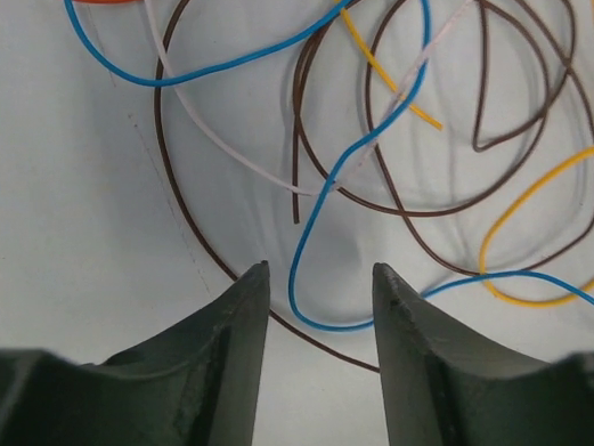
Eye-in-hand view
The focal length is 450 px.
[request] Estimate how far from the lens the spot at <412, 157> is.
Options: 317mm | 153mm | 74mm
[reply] 153mm
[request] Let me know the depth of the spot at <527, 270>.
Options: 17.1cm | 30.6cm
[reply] 17.1cm
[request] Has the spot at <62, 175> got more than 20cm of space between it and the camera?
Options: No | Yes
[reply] No
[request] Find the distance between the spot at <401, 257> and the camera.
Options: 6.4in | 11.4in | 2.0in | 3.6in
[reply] 6.4in
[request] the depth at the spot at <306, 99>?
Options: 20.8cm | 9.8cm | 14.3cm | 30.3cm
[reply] 14.3cm
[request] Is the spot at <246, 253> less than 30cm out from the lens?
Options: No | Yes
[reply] Yes
